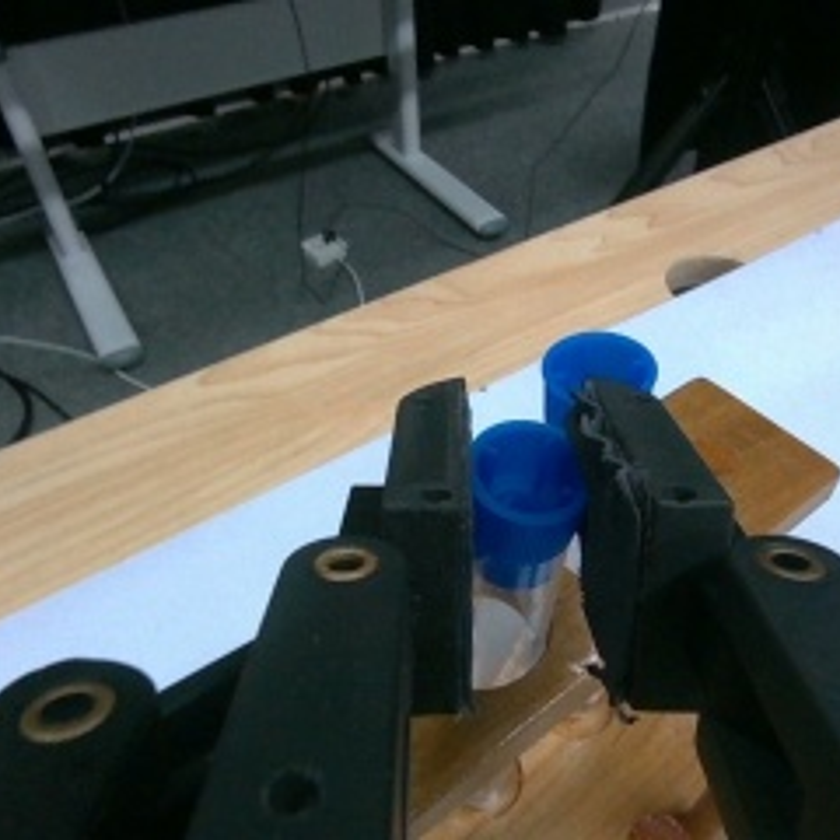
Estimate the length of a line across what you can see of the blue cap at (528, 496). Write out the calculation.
Real size ≈ 1.9 cm
Edge pixels: (528, 421), (528, 586)
Size in pixels = 586 - 421 = 165 px
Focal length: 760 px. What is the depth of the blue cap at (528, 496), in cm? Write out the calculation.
Depth = focal length · real size / size in pixels = 760 · 1.9 / 165 = 8.8 cm
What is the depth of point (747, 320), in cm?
31.6
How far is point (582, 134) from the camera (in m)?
1.838
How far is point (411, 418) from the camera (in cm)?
9.2
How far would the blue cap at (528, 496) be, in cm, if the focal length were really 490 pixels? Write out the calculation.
Depth = focal length · real size / size in pixels = 490 · 1.9 / 165 = 5.6 cm
